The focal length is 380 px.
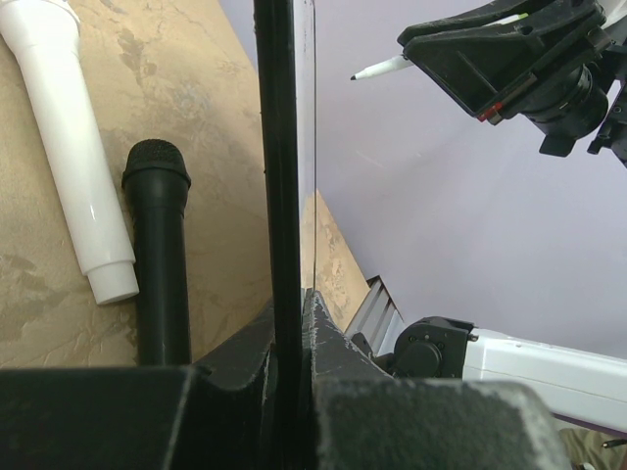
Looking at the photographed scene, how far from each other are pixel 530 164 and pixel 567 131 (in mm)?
253

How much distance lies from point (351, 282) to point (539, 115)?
36.4 cm

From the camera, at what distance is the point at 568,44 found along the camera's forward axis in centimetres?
25.8

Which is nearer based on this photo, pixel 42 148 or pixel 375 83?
pixel 42 148

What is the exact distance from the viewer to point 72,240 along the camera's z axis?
0.779 ft

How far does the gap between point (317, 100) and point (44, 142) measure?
48.6 centimetres

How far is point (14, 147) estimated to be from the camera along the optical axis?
237mm

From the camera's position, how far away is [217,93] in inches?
19.27

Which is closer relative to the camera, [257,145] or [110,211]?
[110,211]

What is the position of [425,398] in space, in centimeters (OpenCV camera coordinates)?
(1.0, 1.5, 3.7)

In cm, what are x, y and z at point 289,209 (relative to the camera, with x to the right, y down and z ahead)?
(-0.6, -0.6, 7.4)

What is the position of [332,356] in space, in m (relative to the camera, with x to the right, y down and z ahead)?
(0.003, 0.026, 0.084)

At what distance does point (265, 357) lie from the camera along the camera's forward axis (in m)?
0.08

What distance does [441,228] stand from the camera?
2.128 ft

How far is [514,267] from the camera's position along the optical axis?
626 millimetres

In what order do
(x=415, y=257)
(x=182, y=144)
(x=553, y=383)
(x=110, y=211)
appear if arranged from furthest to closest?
(x=415, y=257) → (x=182, y=144) → (x=553, y=383) → (x=110, y=211)

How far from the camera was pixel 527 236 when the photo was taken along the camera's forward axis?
60.7 centimetres

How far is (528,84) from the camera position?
0.28m

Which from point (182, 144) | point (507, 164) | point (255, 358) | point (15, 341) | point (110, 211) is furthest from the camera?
point (507, 164)

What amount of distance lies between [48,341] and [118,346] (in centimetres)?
4.0

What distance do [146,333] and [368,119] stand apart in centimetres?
51.4

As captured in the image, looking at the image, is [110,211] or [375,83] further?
[375,83]

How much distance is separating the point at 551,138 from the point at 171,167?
34.1 centimetres
